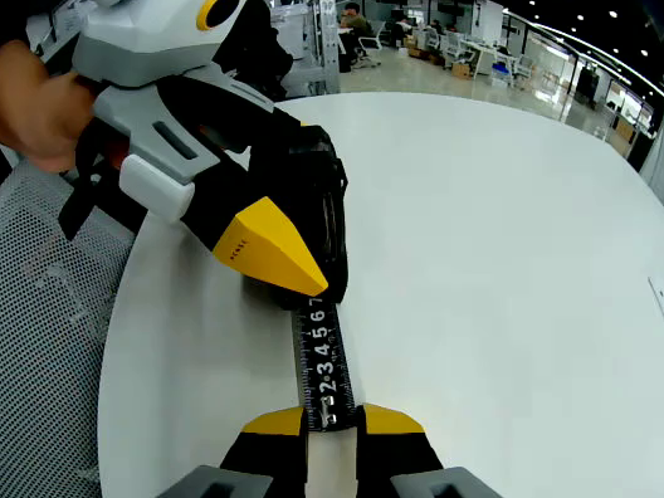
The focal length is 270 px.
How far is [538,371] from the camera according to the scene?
11.6cm

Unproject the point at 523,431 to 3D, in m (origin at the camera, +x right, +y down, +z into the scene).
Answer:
(0.112, 0.102, 0.096)

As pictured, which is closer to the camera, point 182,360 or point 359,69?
point 182,360

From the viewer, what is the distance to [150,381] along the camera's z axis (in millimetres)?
131

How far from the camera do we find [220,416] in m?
0.119

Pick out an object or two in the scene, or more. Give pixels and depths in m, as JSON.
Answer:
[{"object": "printed numbers", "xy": [325, 360], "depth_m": 0.116}, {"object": "case", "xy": [312, 200], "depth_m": 0.129}]

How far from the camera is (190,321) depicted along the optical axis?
0.526 feet

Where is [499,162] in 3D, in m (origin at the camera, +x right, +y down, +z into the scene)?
(0.203, -0.110, 0.267)

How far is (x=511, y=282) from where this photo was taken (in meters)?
0.158

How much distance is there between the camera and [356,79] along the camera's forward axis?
2.848 m

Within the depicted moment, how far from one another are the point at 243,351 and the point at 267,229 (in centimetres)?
8.2

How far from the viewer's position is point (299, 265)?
116mm

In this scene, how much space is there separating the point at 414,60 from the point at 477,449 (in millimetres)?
5036

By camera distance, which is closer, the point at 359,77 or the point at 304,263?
the point at 304,263

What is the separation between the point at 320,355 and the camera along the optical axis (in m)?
0.117

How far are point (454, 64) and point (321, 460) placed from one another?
4530 mm

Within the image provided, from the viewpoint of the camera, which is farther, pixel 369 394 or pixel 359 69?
pixel 359 69

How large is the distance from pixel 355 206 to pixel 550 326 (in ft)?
0.587
